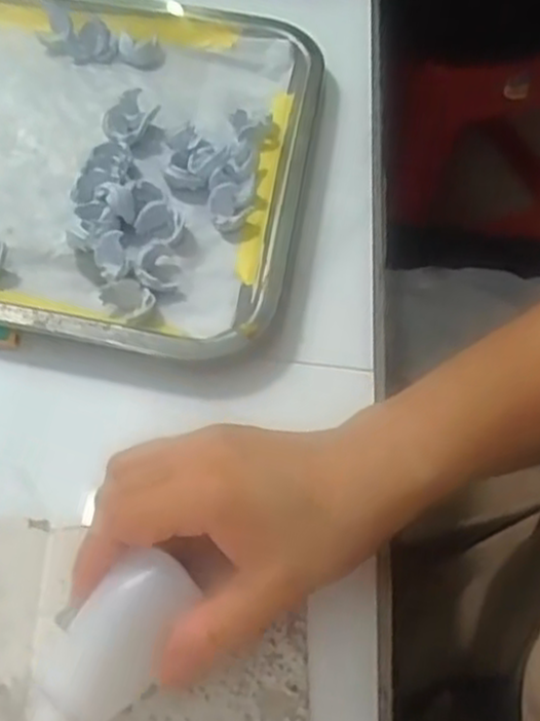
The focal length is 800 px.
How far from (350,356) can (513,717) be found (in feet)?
0.566

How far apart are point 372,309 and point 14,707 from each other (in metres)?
0.257

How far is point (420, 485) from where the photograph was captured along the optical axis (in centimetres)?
32.1

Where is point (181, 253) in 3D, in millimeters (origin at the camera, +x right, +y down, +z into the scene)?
(-48, -58, 428)

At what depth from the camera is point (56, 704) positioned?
286mm

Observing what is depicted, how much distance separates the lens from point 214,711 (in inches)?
12.40

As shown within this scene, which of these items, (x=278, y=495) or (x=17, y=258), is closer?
(x=278, y=495)

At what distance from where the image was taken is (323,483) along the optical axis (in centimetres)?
30.3

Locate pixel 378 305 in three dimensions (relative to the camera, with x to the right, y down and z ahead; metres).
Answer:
(0.058, -0.030, 0.445)

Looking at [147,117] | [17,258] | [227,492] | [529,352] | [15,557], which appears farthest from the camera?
[147,117]

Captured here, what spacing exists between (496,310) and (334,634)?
0.672 m

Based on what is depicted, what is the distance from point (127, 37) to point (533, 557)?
387 mm

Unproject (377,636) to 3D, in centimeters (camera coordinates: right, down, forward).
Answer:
(4.4, 11.5, 34.3)

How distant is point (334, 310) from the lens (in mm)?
419

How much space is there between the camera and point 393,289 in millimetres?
923

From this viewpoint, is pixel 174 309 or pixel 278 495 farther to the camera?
pixel 174 309

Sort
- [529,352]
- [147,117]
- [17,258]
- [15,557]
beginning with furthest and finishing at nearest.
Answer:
1. [147,117]
2. [17,258]
3. [529,352]
4. [15,557]

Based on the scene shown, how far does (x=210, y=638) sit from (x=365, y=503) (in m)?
0.076

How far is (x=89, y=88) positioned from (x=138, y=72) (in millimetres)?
33

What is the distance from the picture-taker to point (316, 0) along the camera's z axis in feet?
1.858

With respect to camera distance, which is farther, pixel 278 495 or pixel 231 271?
pixel 231 271

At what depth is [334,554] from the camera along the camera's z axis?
0.990 ft

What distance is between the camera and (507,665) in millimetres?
359
